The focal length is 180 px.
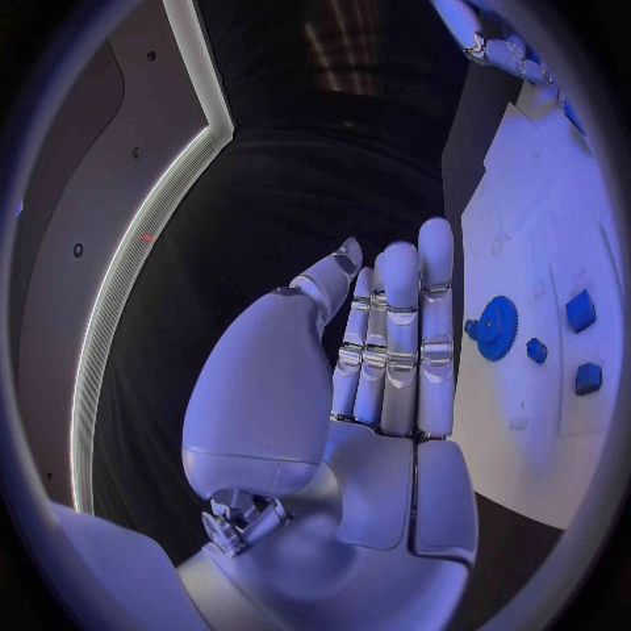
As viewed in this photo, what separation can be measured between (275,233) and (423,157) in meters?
0.805

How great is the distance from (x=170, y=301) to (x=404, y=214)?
1.119m

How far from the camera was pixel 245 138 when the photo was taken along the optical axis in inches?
40.76

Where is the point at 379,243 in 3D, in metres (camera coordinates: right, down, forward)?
(0.213, -0.202, 0.582)

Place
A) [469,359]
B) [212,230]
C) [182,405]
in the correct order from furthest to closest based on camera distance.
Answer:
1. [212,230]
2. [182,405]
3. [469,359]

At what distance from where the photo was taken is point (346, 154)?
739 millimetres

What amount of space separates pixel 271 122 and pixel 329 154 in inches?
24.49

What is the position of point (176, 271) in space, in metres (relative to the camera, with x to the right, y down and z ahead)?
(-0.762, -0.192, 0.773)

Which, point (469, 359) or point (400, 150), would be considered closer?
point (469, 359)

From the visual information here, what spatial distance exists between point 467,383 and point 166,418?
0.982 metres

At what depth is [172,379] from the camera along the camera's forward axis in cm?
60.1

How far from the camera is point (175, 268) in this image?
0.783 m

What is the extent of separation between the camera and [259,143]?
3.108 feet

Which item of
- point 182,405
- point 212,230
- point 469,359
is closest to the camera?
point 469,359

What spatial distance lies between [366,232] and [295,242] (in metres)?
0.264

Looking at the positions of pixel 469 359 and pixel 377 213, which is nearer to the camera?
pixel 469 359

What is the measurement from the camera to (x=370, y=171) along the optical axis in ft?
2.233

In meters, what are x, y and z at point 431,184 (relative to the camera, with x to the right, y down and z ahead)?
(0.507, -0.469, 0.617)

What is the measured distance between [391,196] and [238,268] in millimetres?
663

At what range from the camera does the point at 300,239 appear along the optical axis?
2.114ft

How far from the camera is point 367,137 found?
0.758 metres

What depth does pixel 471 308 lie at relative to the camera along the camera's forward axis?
0.207 metres

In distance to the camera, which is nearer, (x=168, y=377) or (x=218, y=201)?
(x=168, y=377)
